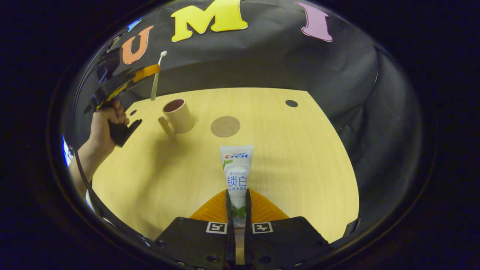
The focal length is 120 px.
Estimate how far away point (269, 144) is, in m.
0.33
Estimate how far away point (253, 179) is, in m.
0.26
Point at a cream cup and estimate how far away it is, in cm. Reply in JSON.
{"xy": [178, 115], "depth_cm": 31.3}
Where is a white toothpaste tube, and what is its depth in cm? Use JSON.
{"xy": [236, 168], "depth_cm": 14.7}
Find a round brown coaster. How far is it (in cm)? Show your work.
Pixel: (225, 126)
Edges: (211, 130), (239, 123)
Size in pixels = √((239 - 211)² + (130 - 123)²) = 29 px
Actual size ≈ 9.5 cm
Depth = focal length · actual size / size in pixels = 120 · 9.5 / 29 = 39.3 cm
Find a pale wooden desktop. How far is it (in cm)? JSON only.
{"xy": [300, 157], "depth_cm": 29.1}
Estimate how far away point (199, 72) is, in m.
0.48
